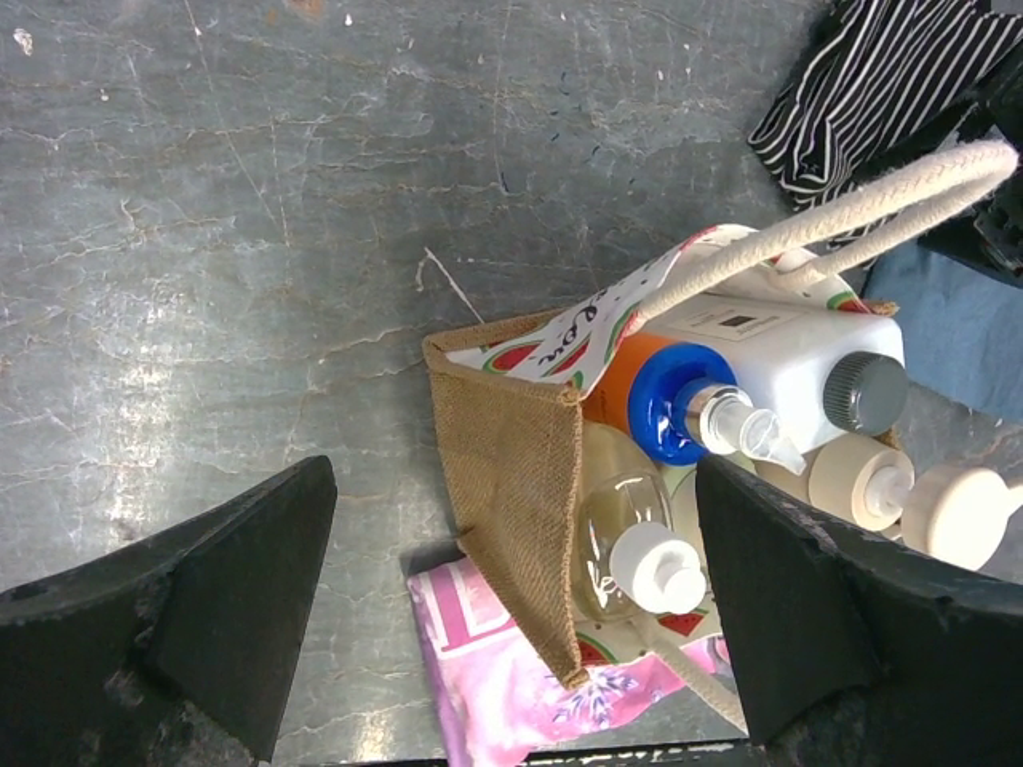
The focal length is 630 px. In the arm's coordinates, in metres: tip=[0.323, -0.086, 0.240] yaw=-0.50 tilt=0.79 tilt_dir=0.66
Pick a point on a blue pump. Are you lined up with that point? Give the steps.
Blue pump: at (680, 408)
Where the gripper would land if it went straight down: (369, 354)
Offset right in the picture ≈ 0.106 m
Offset up in the picture ≈ -0.011 m
Picture right, in the arm's axes = (cos(yaw), sin(yaw)) = (cos(-0.50), sin(-0.50)) = (0.878, -0.479)
Picture up, in the arm's axes = (-sin(yaw), cos(yaw)) = (0.479, 0.878)
Move = offset right · picture right + offset up · picture up = 0.106 · (0.878, -0.479) + (-0.011) · (0.479, 0.878) = (0.088, -0.060) m
Goal = tip + move = (0.323, -0.086) + (0.088, -0.060) = (0.411, -0.146) m
Distance to move = √(0.088² + (-0.060)²) = 0.107 m
Lined up (within 0.02 m)? 0.107 ≥ 0.02, so no
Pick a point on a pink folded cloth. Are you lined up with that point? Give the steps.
Pink folded cloth: at (496, 671)
Where the gripper would land if it went straight down: (369, 354)
Offset right in the picture ≈ 0.059 m
Offset up in the picture ≈ -0.189 m
Picture right, in the arm's axes = (cos(yaw), sin(yaw)) = (cos(-0.50), sin(-0.50)) = (0.878, -0.479)
Picture up, in the arm's axes = (-sin(yaw), cos(yaw)) = (0.479, 0.878)
Move = offset right · picture right + offset up · picture up = 0.059 · (0.878, -0.479) + (-0.189) · (0.479, 0.878) = (-0.039, -0.194) m
Goal = tip + move = (0.323, -0.086) + (-0.039, -0.194) = (0.284, -0.280) m
Distance to move = √((-0.039)² + (-0.194)²) = 0.198 m
Lined up (within 0.02 m)? 0.198 ≥ 0.02, so no
